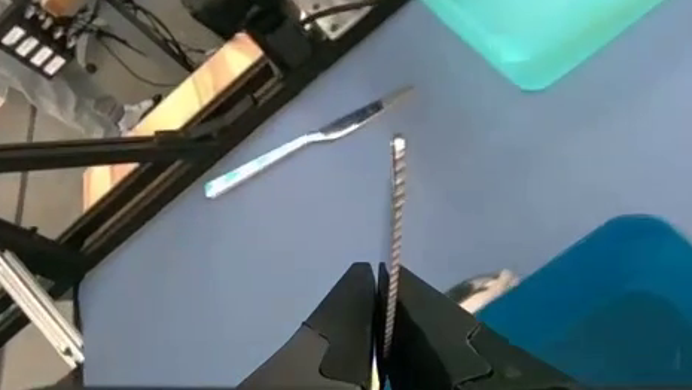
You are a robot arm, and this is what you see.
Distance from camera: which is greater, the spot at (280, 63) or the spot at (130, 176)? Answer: spot at (130, 176)
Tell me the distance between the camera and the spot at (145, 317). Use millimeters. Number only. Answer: 472
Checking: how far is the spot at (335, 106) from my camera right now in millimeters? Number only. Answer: 466
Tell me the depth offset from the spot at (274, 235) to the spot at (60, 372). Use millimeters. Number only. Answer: 71
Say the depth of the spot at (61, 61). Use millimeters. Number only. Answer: 1481
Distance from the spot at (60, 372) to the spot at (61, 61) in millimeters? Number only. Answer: 1285
